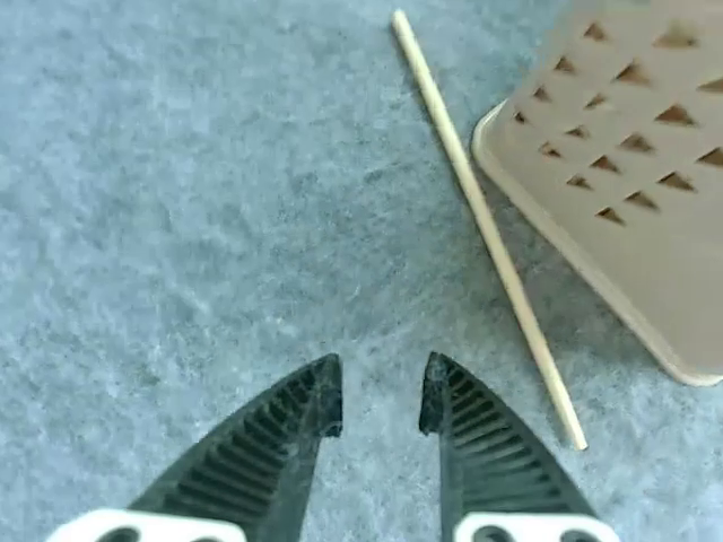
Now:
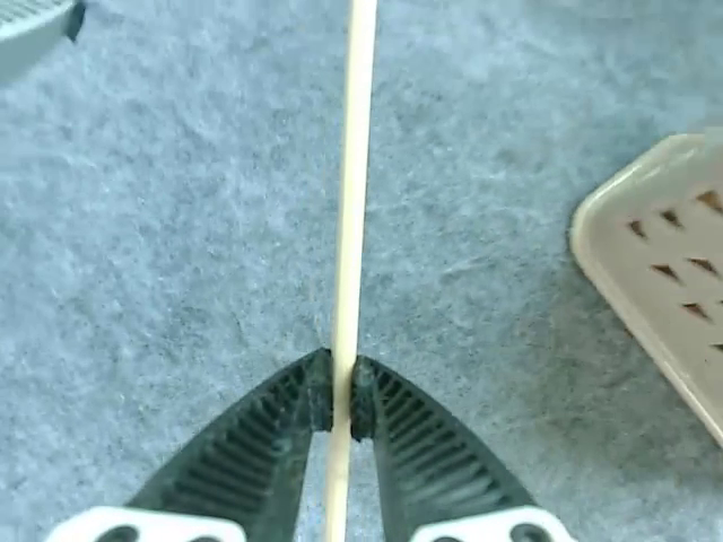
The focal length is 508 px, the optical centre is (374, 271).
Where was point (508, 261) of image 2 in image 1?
[421, 165]
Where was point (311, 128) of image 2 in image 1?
[230, 51]
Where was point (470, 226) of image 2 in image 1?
[384, 137]
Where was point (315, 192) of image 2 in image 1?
[237, 103]
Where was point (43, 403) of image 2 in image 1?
out of view
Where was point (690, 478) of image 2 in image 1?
[601, 350]
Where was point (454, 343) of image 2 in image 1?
[379, 233]
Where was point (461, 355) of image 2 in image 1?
[386, 242]
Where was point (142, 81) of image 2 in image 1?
[73, 12]
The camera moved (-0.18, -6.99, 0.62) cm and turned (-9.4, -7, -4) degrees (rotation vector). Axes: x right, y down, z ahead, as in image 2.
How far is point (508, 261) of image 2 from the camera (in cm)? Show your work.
Match in image 1: (421, 165)
Lens distortion: small
With the camera's turn undone = (421, 165) rotated by (9.4, 7, 4) degrees = (500, 77)
Disparity in y = 77 - 261 = -184 px
Pixels from centre = 77 - 271 = -194 px
Depth = (focal length * move down - pixels from centre * move ahead) / disparity = (508 * (-6.99) - (-194) * 0.62) / (-184) = (-3550.92 - (-120.28)) / (-184) = -3430.64 / (-184) = 18.6 cm
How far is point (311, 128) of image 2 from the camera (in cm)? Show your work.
Match in image 1: (230, 51)
Lens distortion: small
With the camera's turn undone = (230, 51) rotated by (9.4, 7, 4) degrees = (305, -57)
Disparity in y = -57 - 128 = -185 px
Pixels from centre = -57 - 271 = -328 px
Depth = (focal length * move down - pixels from centre * move ahead) / disparity = (508 * (-6.99) - (-328) * 0.62) / (-185) = (-3550.92 - (-203.36)) / (-185) = -3347.56 / (-185) = 18.1 cm
